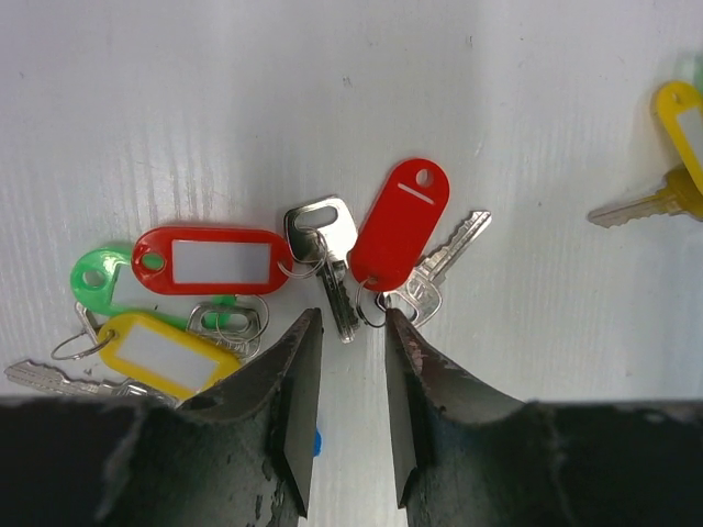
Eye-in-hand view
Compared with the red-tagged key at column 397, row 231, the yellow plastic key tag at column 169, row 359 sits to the left in the photo.
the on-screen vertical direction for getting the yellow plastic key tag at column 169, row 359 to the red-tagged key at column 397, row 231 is up
